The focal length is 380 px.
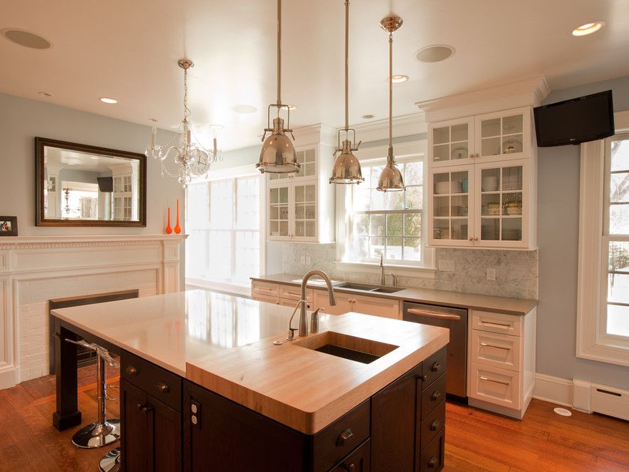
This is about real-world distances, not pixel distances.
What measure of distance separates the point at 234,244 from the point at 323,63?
3897 millimetres

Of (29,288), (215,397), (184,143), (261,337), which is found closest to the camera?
(215,397)

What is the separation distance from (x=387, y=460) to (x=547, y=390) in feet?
7.91

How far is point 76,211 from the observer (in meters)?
3.95

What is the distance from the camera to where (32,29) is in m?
2.29

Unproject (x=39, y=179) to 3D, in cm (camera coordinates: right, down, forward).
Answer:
(-262, -54, 366)

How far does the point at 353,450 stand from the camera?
138 cm

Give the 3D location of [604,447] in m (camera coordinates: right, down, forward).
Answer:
(1.97, 1.44, 2.63)

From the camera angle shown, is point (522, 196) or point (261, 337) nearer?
point (261, 337)

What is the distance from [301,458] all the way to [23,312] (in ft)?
11.9

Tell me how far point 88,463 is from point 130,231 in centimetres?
257

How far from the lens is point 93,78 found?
305cm

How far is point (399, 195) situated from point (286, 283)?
160 cm

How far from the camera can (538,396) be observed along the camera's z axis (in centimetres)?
334

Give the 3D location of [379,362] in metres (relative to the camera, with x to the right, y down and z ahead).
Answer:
(0.27, 0.53, 1.59)

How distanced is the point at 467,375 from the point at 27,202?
4.25 metres

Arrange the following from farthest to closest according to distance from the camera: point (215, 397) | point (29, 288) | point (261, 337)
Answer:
point (29, 288), point (261, 337), point (215, 397)

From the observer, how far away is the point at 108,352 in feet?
7.83

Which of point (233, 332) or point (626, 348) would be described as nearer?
point (233, 332)

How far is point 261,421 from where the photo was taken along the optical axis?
129 centimetres

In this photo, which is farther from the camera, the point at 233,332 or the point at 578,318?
the point at 578,318

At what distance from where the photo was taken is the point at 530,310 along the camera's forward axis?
10.0 feet

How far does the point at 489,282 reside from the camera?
11.6ft
